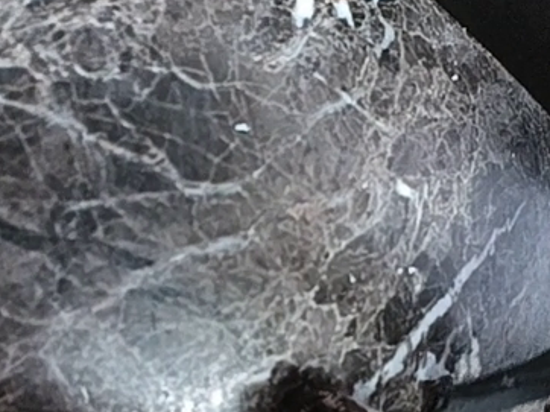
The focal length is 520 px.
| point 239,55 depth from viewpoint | 10 centimeters. |
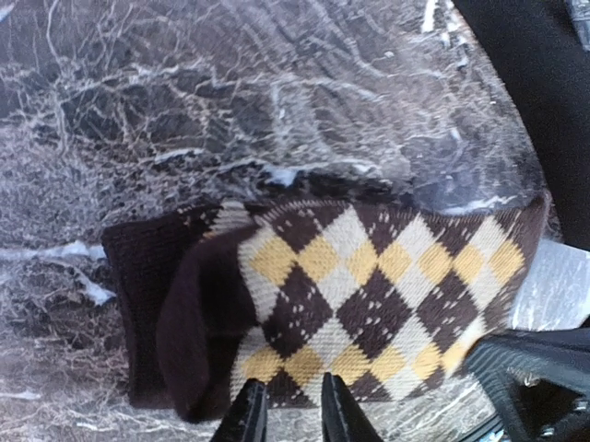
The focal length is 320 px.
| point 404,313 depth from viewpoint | 11 centimeters. |
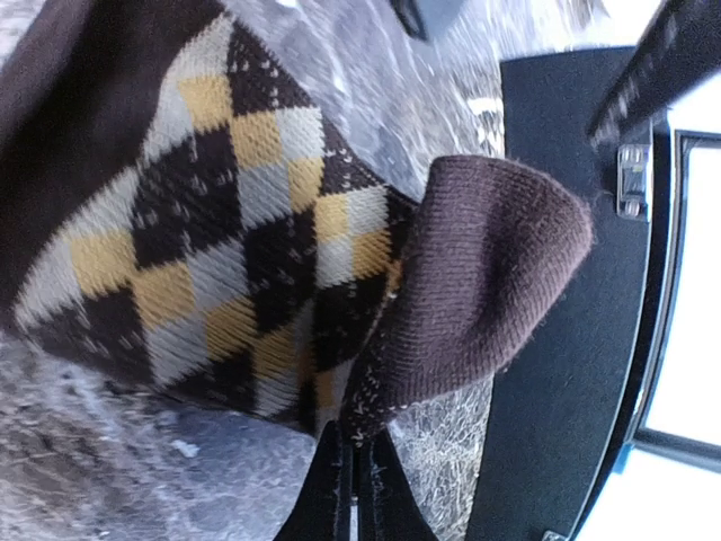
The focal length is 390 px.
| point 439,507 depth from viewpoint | 20 centimeters. |
